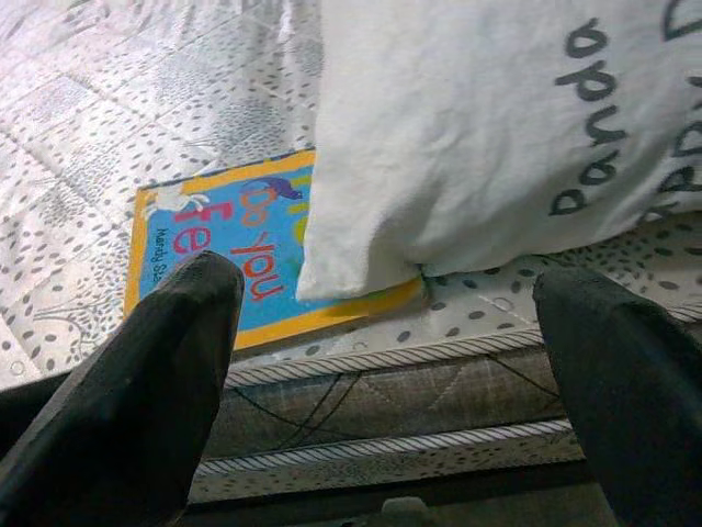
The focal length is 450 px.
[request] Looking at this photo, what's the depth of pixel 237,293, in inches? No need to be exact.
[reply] ~4 inches
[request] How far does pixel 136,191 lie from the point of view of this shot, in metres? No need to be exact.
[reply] ~0.38 metres
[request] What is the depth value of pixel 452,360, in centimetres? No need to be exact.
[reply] ~25 centimetres
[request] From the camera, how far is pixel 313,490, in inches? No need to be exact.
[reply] ~16 inches
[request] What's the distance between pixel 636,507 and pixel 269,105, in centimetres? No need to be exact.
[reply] ~43 centimetres
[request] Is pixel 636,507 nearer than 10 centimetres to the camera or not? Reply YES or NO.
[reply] YES
